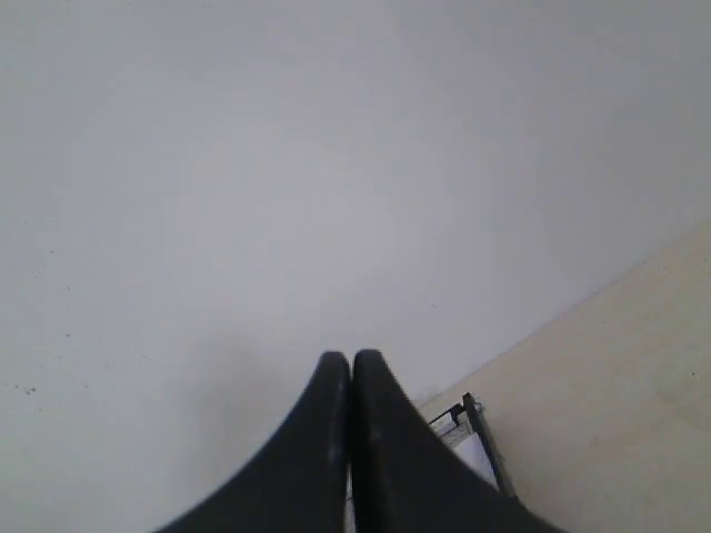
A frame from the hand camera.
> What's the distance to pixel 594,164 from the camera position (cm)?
55.0
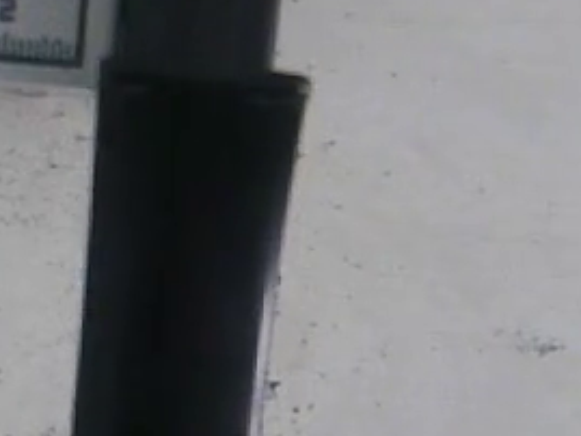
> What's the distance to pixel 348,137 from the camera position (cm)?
16.8
